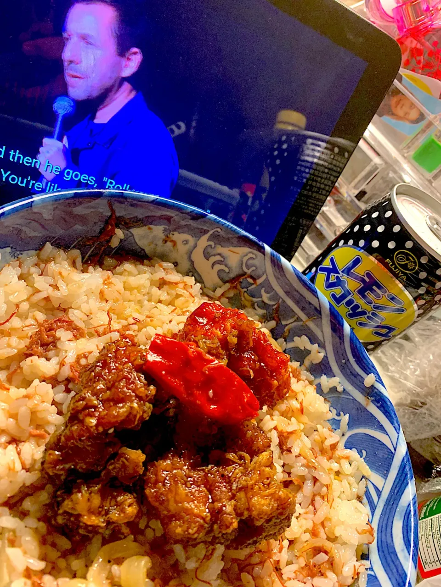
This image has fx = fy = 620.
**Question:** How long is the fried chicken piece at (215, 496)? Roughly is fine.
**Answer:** around 53 mm

